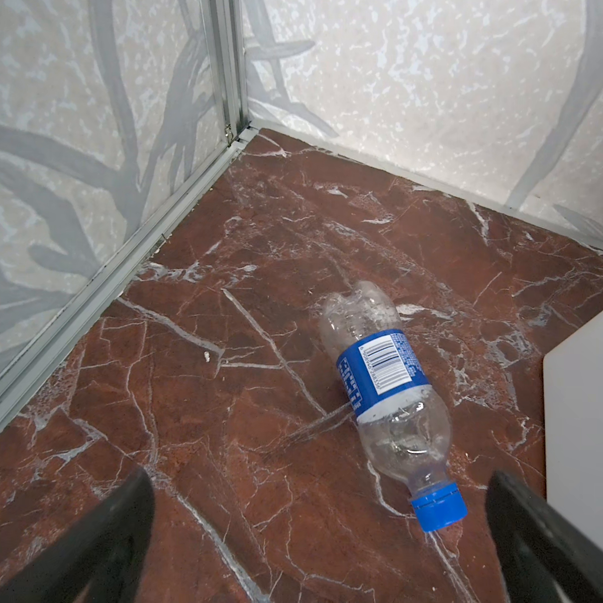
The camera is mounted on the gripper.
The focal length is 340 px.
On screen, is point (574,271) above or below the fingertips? above
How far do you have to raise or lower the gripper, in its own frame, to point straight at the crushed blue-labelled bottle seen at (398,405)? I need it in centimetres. down 6.4 centimetres
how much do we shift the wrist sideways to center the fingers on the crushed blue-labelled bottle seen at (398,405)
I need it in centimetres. right 5.1 centimetres
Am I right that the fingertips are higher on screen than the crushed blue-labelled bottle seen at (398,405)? no
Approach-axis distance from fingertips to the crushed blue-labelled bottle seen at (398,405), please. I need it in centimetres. approx. 10.2 centimetres
